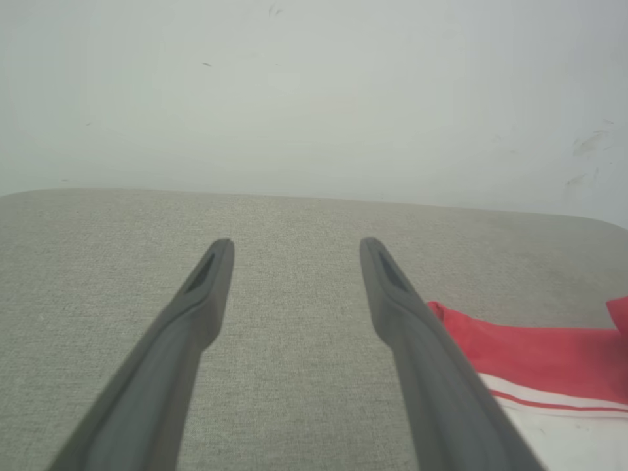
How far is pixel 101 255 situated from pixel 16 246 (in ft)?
0.304

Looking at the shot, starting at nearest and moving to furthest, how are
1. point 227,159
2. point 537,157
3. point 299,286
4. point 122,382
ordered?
point 122,382
point 299,286
point 227,159
point 537,157

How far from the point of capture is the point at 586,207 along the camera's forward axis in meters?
0.829

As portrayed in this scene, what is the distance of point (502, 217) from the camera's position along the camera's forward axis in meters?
0.532

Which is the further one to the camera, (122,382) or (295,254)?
(295,254)

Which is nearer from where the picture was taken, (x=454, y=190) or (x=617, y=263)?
(x=617, y=263)

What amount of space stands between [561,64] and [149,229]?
0.804m

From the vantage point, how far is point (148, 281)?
0.290 meters

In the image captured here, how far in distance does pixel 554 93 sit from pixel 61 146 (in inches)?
38.54

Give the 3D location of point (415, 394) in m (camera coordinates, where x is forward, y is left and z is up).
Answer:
(0.066, -0.020, -0.032)

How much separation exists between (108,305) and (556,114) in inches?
34.24

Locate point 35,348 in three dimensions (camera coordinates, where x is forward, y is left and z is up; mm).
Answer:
(224, 201, -82)

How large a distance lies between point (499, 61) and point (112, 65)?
0.698 m

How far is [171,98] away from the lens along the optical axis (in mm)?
549

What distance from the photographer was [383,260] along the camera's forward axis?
0.095m

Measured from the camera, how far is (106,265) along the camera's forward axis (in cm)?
30.2

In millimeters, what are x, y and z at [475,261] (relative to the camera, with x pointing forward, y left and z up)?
(389, -194, -32)

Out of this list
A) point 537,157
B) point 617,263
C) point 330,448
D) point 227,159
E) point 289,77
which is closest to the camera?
point 330,448

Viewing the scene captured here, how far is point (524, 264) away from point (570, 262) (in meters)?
0.081

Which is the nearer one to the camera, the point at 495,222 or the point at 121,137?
the point at 495,222

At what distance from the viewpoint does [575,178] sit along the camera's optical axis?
30.49 inches

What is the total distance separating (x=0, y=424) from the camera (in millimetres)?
182

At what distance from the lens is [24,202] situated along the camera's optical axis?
0.399 m
